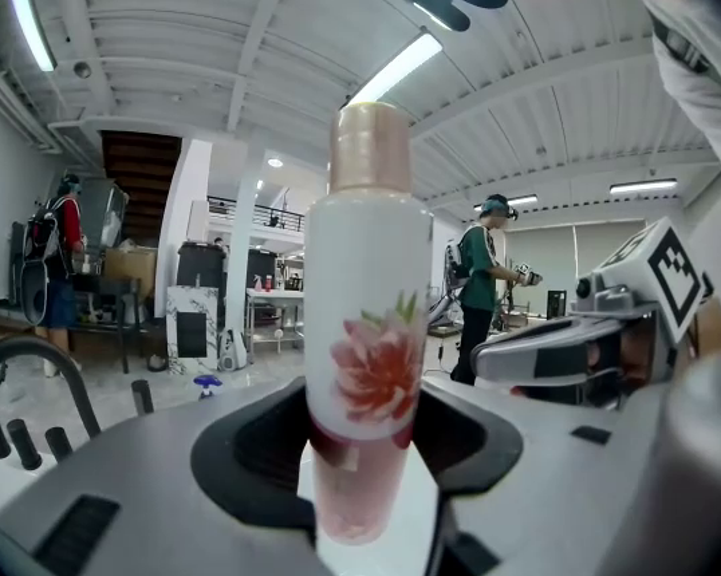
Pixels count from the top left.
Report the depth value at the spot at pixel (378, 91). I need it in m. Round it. I'd say 1.30 meters.
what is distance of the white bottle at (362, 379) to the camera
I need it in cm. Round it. I'd say 6 centimeters.
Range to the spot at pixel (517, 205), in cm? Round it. It's about 372 centimeters away.
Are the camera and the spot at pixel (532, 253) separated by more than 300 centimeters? Yep.
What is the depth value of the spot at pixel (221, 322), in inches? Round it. Depth: 93 inches.
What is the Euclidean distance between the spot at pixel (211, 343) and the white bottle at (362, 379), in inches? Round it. ~88 inches
